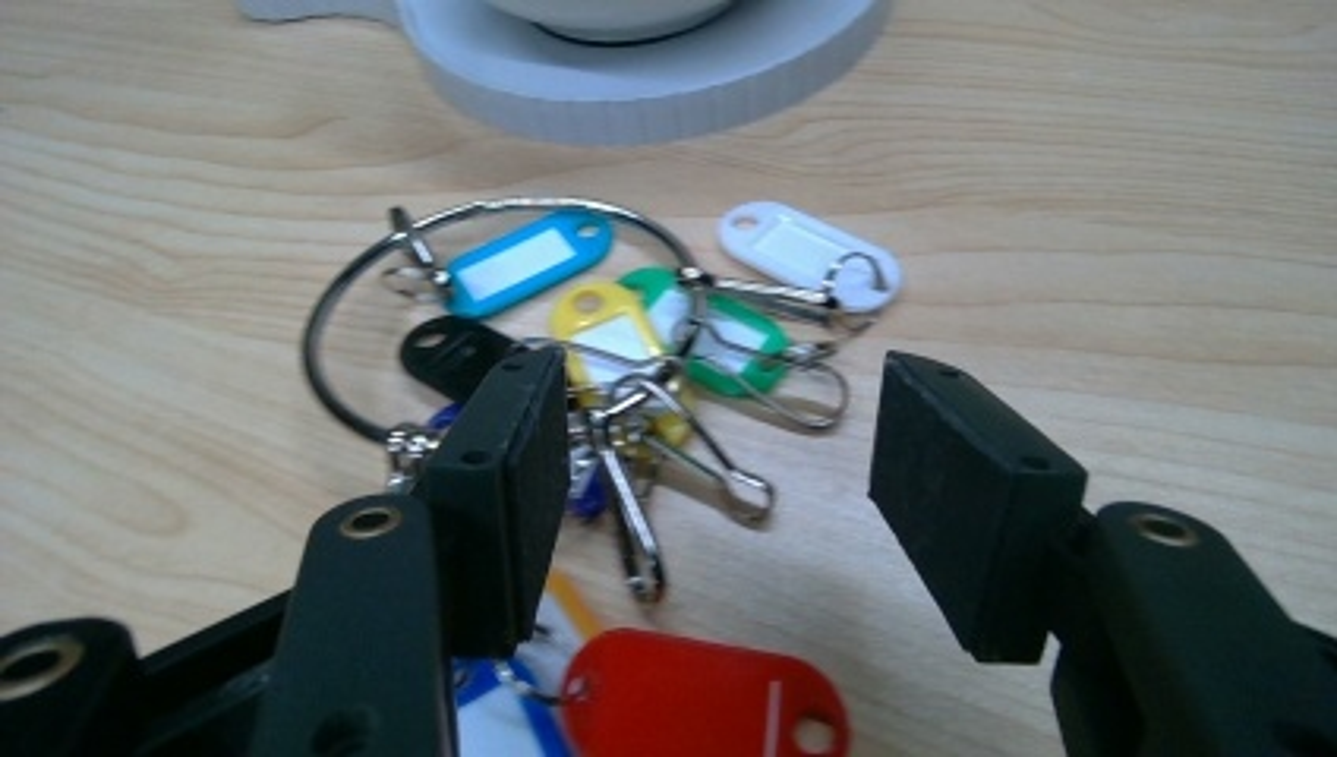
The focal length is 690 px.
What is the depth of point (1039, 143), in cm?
18.3
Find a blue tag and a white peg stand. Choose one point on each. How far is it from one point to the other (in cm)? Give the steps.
Blue tag: at (528, 260), depth ≈ 17.5 cm
White peg stand: at (559, 89), depth ≈ 19.5 cm
Gap across the image ≈ 5.2 cm
Depth gap = 19.5 − 17.5 = 2.0 cm
Total distance = √(gap across the image² + depth gap²) = √(5.2² + 2.0²) = 5.6 cm
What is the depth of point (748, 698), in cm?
11.2
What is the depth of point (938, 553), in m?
0.081
